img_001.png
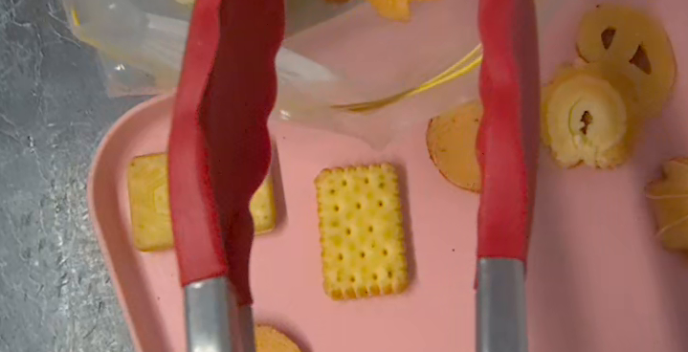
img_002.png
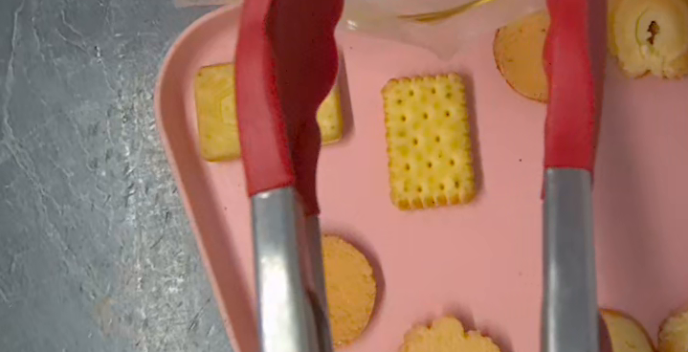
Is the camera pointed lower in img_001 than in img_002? no
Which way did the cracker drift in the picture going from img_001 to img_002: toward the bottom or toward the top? toward the top
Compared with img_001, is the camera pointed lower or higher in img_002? lower
